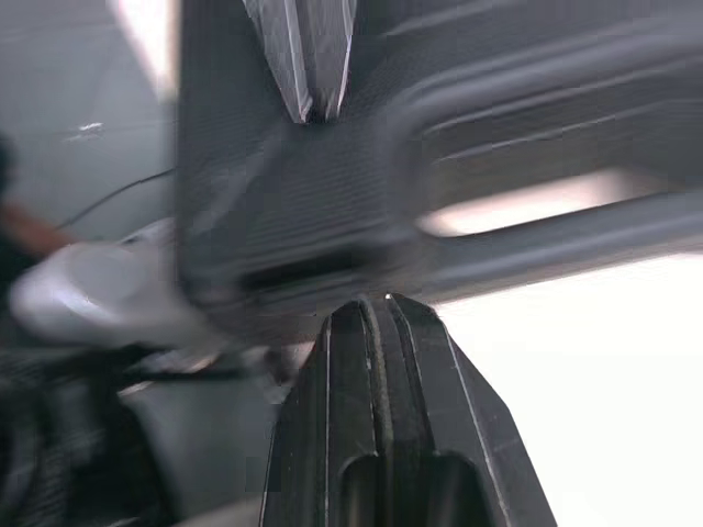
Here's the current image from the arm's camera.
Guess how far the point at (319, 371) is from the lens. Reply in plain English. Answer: It's roughly 67 mm from the lens.
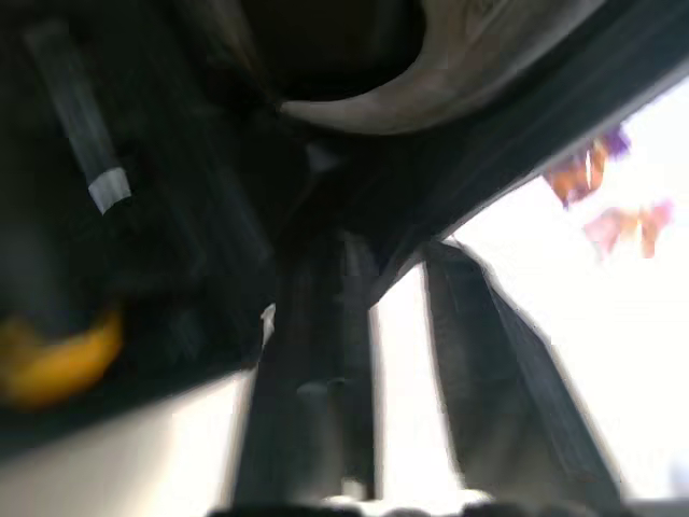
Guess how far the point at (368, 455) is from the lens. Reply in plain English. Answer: It's roughly 62 mm from the lens.
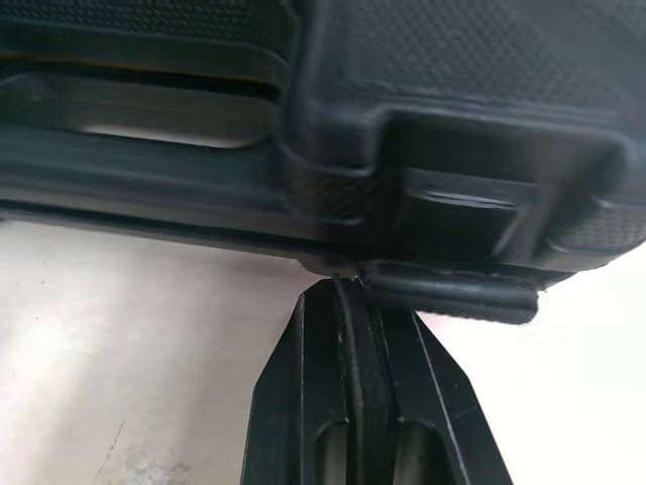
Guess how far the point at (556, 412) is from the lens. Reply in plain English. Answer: It's roughly 102 mm from the lens.
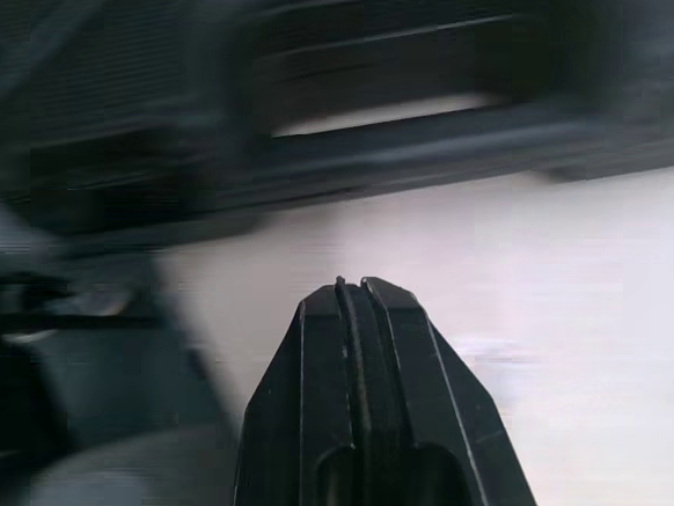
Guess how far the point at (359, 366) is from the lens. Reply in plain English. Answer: It's roughly 65 mm from the lens.
